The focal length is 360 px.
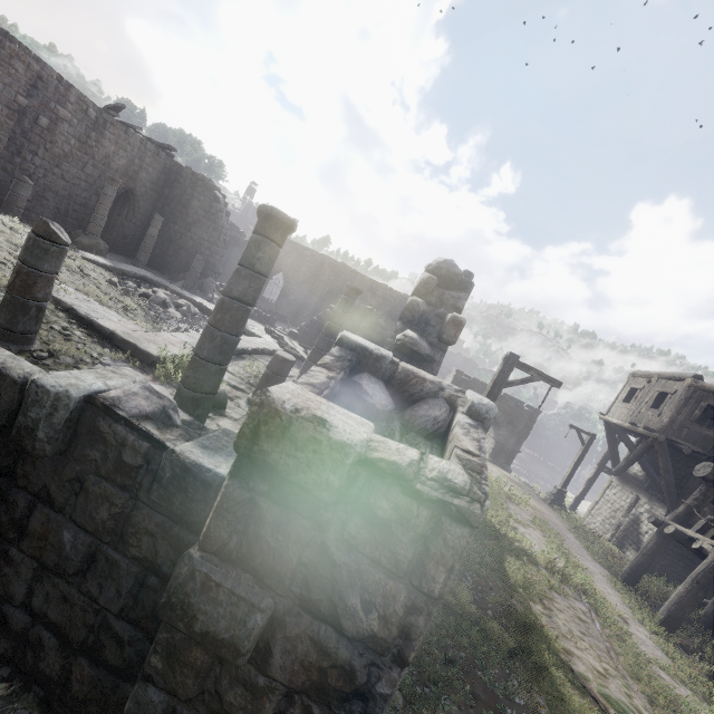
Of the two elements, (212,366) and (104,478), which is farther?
(212,366)

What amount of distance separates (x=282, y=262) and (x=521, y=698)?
32057 mm

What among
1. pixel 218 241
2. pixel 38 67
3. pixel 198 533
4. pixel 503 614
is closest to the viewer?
pixel 198 533

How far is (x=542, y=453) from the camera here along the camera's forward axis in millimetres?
69562

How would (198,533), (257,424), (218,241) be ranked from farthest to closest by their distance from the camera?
(218,241) → (198,533) → (257,424)

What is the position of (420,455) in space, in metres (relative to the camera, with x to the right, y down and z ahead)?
(0.36, 0.57, 2.05)

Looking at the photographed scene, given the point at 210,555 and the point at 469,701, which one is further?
the point at 469,701

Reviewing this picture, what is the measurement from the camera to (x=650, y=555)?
11742mm

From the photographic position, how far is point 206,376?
5.44m

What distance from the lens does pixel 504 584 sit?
784cm

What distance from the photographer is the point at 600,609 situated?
867 centimetres

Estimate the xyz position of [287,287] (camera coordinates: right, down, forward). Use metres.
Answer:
(-6.38, -6.38, 32.69)

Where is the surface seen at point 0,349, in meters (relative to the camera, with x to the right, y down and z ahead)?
(-2.70, -0.05, 2.70)

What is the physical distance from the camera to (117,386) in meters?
2.87

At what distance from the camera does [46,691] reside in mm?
2656

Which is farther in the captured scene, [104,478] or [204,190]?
[204,190]

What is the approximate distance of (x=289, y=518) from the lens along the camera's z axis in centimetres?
198

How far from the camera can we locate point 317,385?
2441 mm

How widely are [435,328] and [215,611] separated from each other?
3.74 meters

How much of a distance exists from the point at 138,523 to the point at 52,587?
883 mm

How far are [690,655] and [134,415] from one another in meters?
13.9

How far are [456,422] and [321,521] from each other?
118 cm

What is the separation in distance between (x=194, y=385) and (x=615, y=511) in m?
22.1
